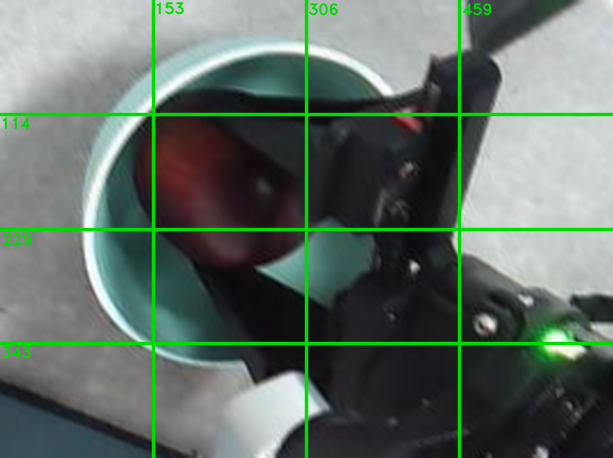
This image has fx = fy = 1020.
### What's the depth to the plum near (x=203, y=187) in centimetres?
About 32.7 centimetres.

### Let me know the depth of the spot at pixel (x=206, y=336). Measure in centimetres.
About 35.9 centimetres.

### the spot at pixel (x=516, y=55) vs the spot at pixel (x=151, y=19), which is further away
The spot at pixel (x=516, y=55).

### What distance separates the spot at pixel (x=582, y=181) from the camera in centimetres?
About 47.0 centimetres.

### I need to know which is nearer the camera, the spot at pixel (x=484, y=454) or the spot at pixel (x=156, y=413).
The spot at pixel (x=484, y=454).

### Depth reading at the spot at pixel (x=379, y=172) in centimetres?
About 27.9 centimetres.

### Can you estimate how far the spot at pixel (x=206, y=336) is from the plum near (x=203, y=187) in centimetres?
About 6.0 centimetres.

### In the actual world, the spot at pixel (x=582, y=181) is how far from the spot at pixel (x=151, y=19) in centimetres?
About 21.3 centimetres.

